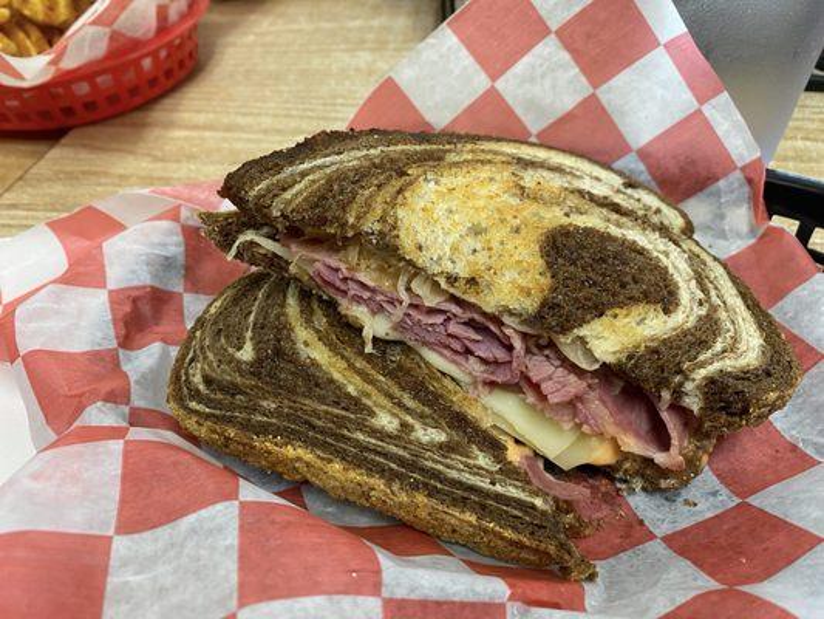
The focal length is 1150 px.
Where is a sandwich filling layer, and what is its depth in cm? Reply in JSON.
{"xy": [495, 361], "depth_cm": 27.2}
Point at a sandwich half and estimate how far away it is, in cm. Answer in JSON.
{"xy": [523, 290], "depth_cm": 26.1}
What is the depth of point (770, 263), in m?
0.315
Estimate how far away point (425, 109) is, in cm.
34.2
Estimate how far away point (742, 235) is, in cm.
32.7
